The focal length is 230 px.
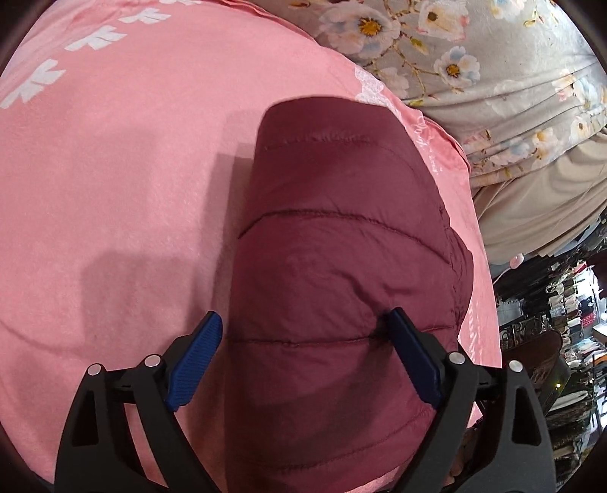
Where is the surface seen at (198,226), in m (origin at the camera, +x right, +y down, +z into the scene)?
(-0.074, -0.013, 0.153)

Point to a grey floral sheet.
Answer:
(474, 57)

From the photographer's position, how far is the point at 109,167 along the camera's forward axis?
132 mm

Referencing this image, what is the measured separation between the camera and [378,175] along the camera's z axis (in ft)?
0.410

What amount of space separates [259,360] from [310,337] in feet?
0.087

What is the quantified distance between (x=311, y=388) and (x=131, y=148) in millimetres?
218

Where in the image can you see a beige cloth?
[539, 212]

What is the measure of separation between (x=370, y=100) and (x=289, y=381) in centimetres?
61.0

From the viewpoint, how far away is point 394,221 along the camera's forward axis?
0.121m

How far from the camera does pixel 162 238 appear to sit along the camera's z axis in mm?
136

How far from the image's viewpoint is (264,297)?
0.106 m

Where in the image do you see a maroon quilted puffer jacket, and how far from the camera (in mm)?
[334, 266], 106 mm

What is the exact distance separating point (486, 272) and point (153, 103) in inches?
32.81

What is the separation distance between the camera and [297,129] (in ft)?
0.456

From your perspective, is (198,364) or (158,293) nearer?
(198,364)

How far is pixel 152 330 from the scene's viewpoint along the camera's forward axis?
115mm

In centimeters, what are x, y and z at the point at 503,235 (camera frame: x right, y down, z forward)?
(94.5, -4.3, 79.6)

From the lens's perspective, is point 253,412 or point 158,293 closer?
point 253,412

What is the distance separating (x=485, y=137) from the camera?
63.4cm

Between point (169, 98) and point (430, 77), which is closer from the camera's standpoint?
point (169, 98)

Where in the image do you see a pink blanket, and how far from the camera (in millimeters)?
(114, 171), 133 millimeters
